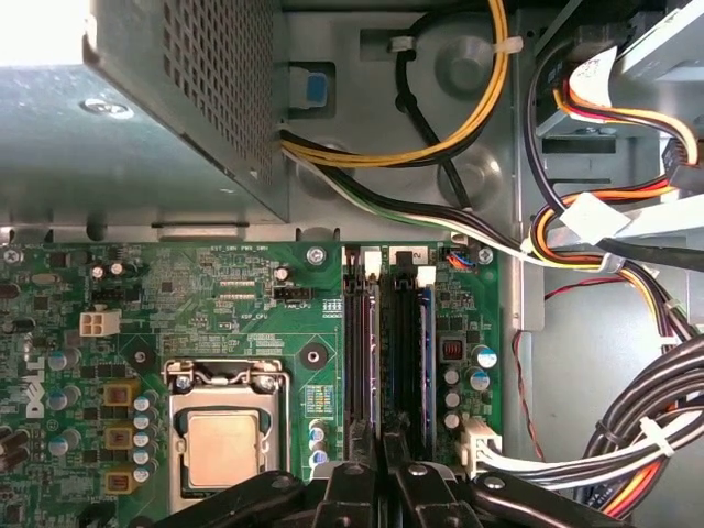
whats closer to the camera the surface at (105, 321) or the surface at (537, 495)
the surface at (537, 495)

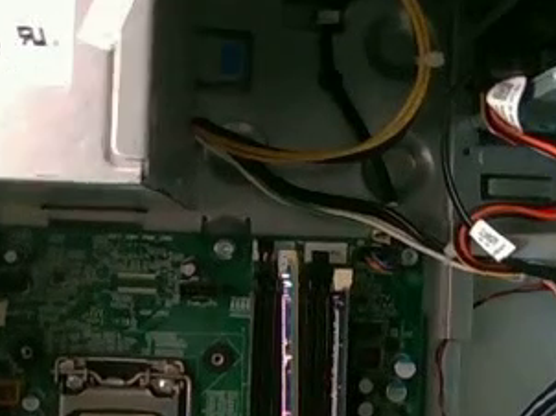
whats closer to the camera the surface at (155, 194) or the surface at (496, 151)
the surface at (155, 194)

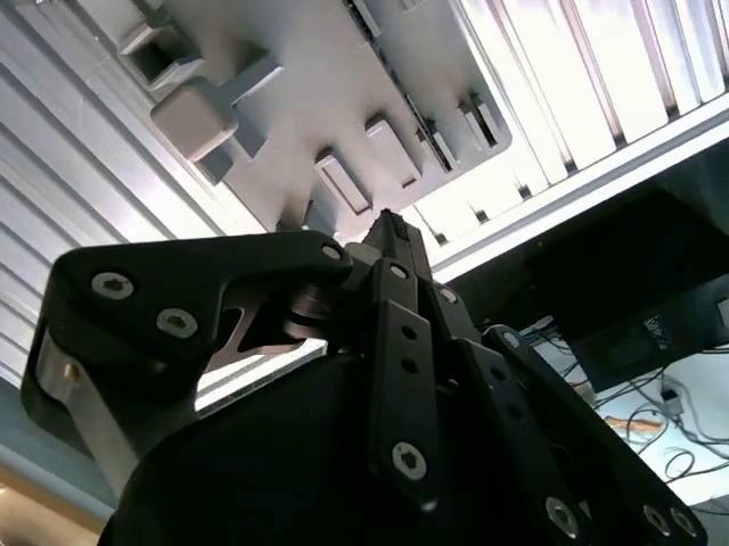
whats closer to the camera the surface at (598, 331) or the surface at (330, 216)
the surface at (330, 216)

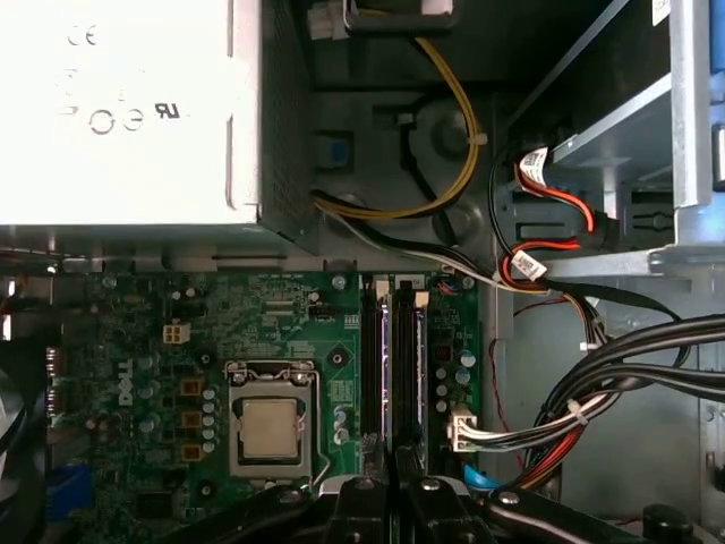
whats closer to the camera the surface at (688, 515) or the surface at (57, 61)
the surface at (57, 61)

